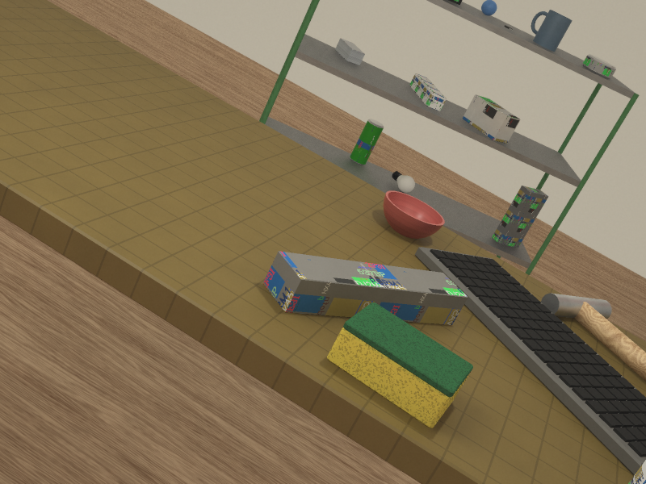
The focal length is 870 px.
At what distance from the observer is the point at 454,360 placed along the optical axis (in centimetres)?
72.9

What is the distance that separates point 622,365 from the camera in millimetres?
1005

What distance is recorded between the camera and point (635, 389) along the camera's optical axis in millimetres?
911

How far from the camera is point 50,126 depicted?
893 millimetres

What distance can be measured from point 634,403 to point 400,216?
33.7cm

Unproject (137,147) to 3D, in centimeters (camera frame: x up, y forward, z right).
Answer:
(10.3, 94.7, -20.1)

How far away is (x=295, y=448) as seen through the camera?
222.4 cm

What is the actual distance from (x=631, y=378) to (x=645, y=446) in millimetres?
193

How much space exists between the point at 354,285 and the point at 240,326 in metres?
0.127

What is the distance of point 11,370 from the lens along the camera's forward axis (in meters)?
2.014

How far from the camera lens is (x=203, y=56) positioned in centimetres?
530.8

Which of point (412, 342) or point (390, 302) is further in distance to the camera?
point (390, 302)

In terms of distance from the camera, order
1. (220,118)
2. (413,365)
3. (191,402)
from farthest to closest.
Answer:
(191,402)
(220,118)
(413,365)

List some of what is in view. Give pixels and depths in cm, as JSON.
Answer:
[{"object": "box", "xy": [361, 288], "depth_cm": 79.1}, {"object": "sponge", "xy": [400, 363], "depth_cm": 69.1}]

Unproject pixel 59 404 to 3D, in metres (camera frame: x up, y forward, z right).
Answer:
(-0.370, 1.983, -0.600)

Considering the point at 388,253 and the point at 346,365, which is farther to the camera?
the point at 388,253

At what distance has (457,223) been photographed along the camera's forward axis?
253.3 cm

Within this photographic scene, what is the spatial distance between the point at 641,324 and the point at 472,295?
375.8 cm
